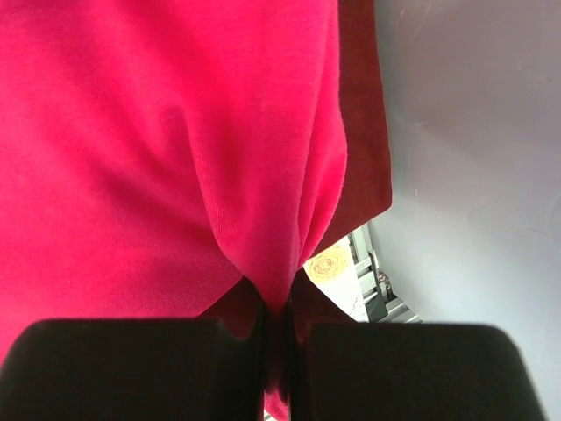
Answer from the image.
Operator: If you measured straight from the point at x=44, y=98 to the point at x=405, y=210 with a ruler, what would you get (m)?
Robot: I get 0.222m.
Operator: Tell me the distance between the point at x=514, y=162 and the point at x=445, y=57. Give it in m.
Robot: Estimated: 0.056m.
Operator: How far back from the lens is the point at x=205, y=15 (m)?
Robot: 0.116m from the camera.
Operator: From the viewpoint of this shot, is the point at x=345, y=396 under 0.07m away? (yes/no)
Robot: yes
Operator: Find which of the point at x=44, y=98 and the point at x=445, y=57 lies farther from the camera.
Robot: The point at x=445, y=57 is deeper.
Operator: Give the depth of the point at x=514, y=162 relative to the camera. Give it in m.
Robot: That's 0.148m.
